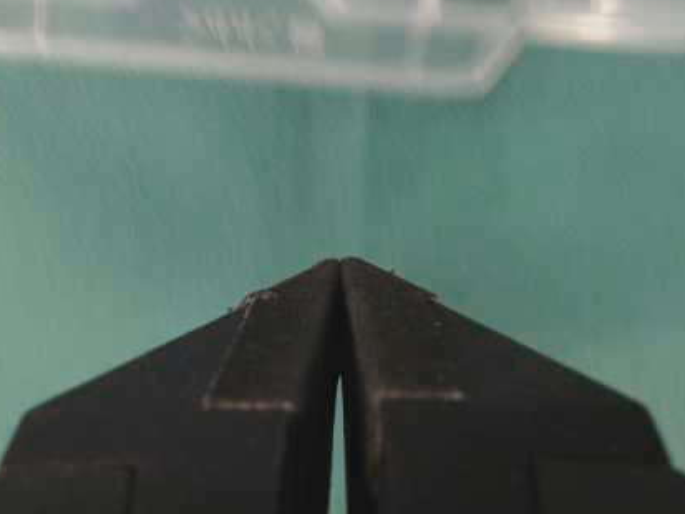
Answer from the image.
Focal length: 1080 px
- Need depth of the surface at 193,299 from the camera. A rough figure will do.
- about 8 inches
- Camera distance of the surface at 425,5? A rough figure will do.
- about 7 inches
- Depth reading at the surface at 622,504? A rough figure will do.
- about 3 inches
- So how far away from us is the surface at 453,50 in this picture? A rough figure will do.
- about 7 inches
